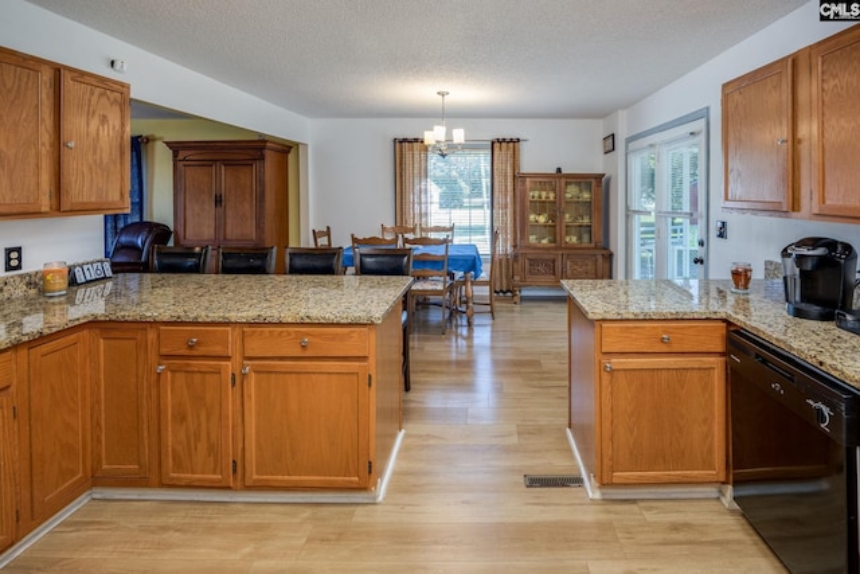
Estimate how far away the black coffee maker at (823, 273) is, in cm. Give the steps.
Edges: (818, 236), (819, 320)
Real size ≈ 31.8 cm
Size in the image = √((819 - 818)² + (320 - 236)²) = 84 px
Focal length ≈ 630 px
Distance from the camera = focal length · real size / size in the image = 630 · 31.8 / 84 = 238.5 cm
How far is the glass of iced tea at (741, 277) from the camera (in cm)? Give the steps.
Edges: (741, 262), (741, 292)
Real size ≈ 14.3 cm
Size in the image = 292 - 262 = 30 px
Distance from the camera = focal length · real size / size in the image = 630 · 14.3 / 30 = 300.3 cm
